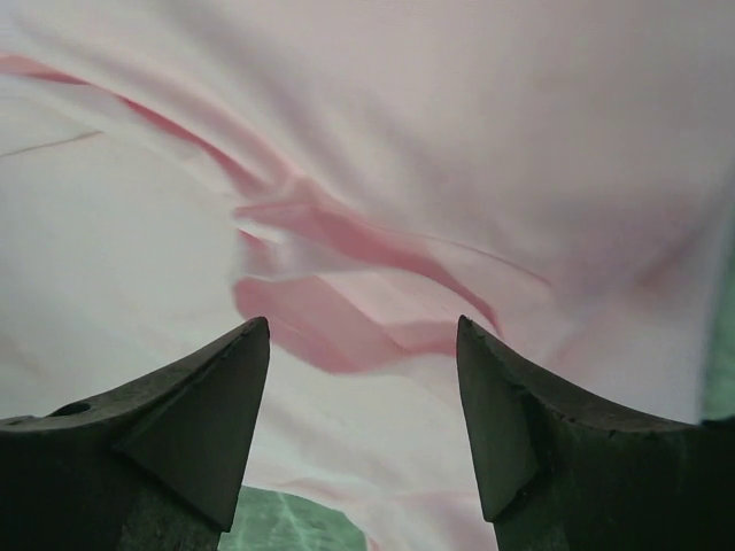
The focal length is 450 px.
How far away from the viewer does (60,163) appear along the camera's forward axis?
26.8cm

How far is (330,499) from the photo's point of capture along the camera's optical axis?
298 mm

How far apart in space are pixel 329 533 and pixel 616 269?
25.7 cm

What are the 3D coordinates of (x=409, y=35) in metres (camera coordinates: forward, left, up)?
(0.184, -0.013, 0.098)

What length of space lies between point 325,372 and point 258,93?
152 millimetres

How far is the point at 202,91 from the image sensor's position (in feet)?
0.727

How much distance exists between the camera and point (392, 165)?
20.5cm

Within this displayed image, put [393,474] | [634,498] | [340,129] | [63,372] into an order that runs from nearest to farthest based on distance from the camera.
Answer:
[634,498] < [340,129] < [393,474] < [63,372]

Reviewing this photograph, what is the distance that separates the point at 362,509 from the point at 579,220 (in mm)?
224

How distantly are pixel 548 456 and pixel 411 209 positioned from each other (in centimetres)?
15.3

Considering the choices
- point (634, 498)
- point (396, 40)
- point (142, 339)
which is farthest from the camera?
point (142, 339)

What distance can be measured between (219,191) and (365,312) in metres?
0.101

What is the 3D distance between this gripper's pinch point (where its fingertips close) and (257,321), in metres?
0.033

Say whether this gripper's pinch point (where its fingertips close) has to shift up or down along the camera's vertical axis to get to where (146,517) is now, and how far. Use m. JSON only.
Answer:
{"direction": "down", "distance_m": 0.021}

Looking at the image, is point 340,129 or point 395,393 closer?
point 340,129

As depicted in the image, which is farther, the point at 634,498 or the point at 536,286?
the point at 536,286

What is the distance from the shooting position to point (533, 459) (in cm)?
7.4

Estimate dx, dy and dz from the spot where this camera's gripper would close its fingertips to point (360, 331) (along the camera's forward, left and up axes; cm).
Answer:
(9.3, 0.4, -1.3)

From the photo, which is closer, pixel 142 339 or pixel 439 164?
pixel 439 164

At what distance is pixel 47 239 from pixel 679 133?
1.165ft

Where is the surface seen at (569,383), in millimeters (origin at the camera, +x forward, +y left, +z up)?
(92, -39, -23)

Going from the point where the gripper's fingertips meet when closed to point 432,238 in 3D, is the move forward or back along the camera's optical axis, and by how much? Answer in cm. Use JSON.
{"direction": "forward", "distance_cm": 6.2}

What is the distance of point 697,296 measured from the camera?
18.5 cm

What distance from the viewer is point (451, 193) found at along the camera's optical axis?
0.660 feet

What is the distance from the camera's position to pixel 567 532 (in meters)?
0.067

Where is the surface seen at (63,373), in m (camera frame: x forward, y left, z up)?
(0.343, 0.240, -0.077)

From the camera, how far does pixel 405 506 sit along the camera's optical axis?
0.279m
